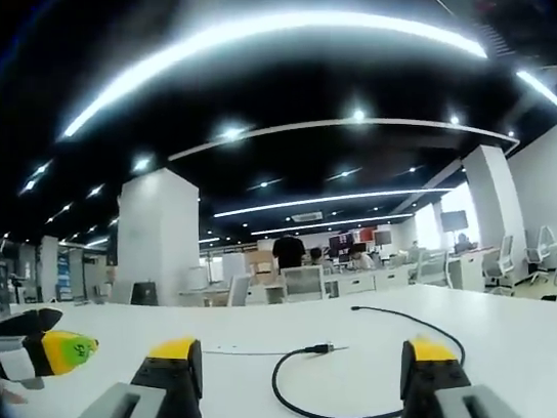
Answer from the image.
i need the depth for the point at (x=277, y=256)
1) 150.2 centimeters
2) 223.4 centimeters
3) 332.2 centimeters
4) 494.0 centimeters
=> 3)
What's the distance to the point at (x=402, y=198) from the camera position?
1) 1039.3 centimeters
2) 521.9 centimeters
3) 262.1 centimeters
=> 2)
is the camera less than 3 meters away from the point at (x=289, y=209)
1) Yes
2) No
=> 2)
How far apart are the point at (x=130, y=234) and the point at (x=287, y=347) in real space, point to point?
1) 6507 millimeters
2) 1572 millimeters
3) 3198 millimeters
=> 3)
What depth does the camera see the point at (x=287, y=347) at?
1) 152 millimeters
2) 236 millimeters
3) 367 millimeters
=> 3)
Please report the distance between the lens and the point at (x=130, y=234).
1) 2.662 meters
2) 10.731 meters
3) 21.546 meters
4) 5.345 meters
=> 1)
